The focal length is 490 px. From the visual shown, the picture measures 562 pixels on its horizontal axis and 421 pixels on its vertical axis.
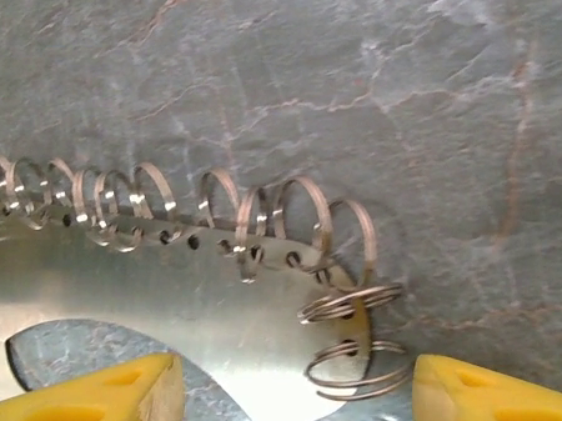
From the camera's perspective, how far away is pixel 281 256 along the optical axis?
122 mm

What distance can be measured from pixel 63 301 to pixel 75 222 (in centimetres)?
2.6

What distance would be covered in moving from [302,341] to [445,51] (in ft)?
0.245

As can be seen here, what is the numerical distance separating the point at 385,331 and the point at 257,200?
4.5 centimetres

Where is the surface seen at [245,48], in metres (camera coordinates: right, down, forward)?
(-0.009, -0.043, 0.128)

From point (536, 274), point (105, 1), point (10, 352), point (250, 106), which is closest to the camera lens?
point (536, 274)

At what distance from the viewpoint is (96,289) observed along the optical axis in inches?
6.01

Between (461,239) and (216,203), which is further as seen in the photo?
(216,203)

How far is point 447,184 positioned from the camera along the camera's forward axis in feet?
0.342

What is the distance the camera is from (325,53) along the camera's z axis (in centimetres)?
11.8

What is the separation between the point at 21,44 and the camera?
172mm

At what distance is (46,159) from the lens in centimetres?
16.5

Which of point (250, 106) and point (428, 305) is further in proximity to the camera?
point (250, 106)

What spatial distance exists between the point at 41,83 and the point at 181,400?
0.123m

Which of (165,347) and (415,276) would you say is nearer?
(415,276)

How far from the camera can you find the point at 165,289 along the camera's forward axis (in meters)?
0.139

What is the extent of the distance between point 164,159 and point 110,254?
0.034 metres

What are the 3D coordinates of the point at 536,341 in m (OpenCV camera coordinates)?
(0.051, 0.026, 0.096)

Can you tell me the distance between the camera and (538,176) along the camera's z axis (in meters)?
0.096

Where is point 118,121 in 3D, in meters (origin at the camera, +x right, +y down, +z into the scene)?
(-0.050, -0.027, 0.150)

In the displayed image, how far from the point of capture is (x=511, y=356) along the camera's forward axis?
9.8cm

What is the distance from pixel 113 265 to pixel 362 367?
80 millimetres

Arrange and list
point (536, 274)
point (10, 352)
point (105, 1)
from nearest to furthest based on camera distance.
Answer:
1. point (536, 274)
2. point (105, 1)
3. point (10, 352)
